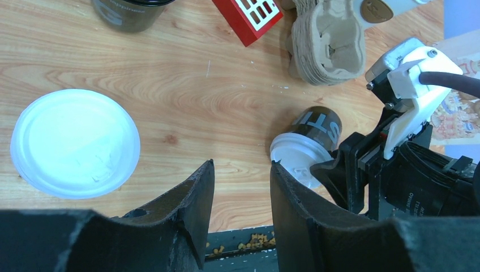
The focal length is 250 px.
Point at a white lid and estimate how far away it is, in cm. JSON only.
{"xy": [75, 144], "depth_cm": 20.6}
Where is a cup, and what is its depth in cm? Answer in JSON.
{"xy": [300, 147], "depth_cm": 30.4}
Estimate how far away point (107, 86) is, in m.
0.259
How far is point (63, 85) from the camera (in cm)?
23.8
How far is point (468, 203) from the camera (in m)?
0.161
